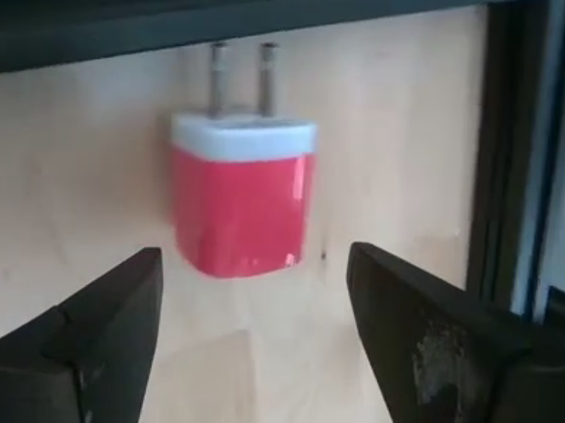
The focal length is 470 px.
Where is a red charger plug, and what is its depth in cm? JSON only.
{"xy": [244, 202], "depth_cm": 10.0}
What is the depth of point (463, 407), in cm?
6.5
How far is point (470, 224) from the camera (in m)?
0.174
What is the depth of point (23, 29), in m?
0.086
